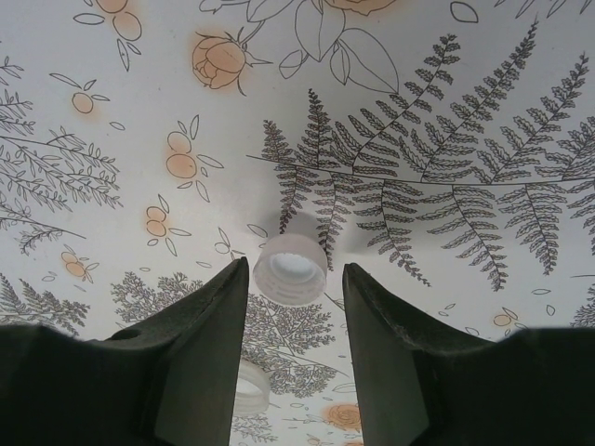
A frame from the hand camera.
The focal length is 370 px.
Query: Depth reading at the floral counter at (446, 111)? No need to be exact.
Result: 12 cm
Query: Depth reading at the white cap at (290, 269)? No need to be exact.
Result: 15 cm
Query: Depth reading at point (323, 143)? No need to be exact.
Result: 13 cm
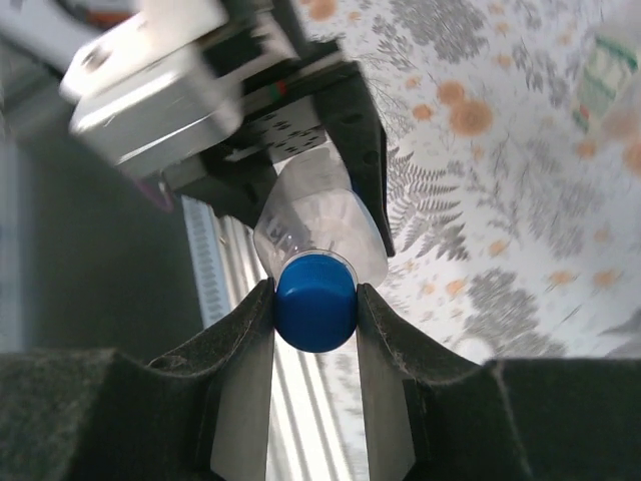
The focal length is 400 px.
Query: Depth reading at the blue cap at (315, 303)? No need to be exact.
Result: 13 cm
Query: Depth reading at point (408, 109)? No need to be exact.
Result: 48 cm
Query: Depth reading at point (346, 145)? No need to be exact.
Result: 17 cm
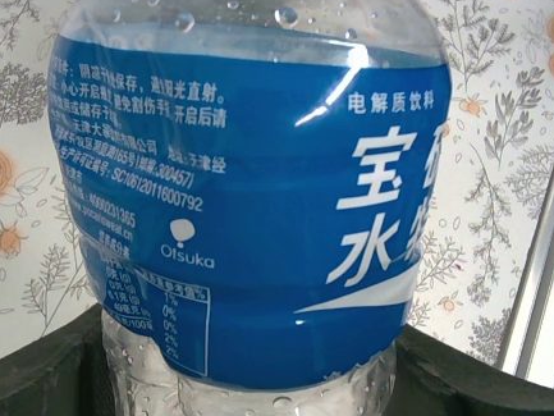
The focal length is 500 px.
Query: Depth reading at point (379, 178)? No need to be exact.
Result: 7 cm
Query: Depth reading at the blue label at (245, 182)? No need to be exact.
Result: 6 cm
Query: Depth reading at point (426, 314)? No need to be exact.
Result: 36 cm
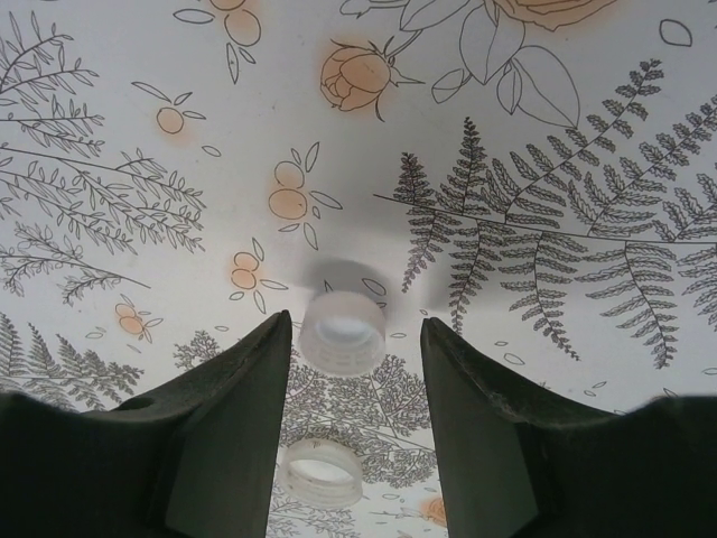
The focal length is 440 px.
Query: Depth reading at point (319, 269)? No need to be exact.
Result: 15 cm
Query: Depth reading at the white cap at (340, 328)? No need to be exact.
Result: 16 cm
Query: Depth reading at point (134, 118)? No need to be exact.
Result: 13 cm
